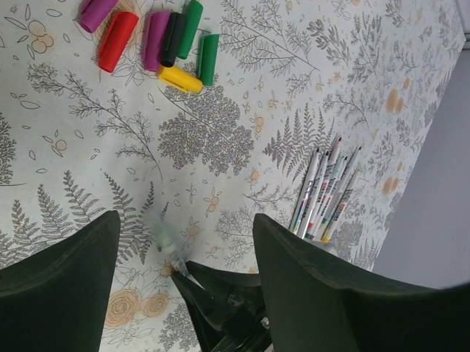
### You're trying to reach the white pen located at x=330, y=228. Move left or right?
Right, no doubt.

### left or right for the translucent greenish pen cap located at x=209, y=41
Looks like right.

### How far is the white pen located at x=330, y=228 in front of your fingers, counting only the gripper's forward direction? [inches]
Roughly 7.1 inches ahead of the tips.

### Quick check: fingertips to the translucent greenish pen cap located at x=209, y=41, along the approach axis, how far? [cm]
It's 16.8 centimetres.

